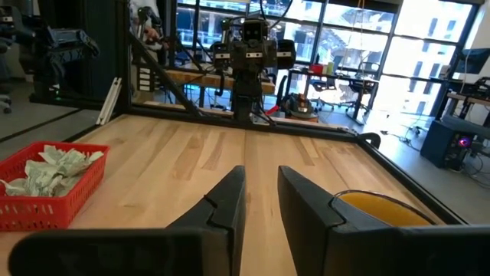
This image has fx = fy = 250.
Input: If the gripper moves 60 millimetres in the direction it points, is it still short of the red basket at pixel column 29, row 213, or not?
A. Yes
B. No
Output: A
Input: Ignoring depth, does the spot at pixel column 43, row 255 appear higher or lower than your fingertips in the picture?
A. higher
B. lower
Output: B
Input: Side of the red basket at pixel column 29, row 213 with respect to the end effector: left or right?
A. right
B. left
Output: B
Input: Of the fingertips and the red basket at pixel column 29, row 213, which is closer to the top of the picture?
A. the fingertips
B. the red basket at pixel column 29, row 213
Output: A
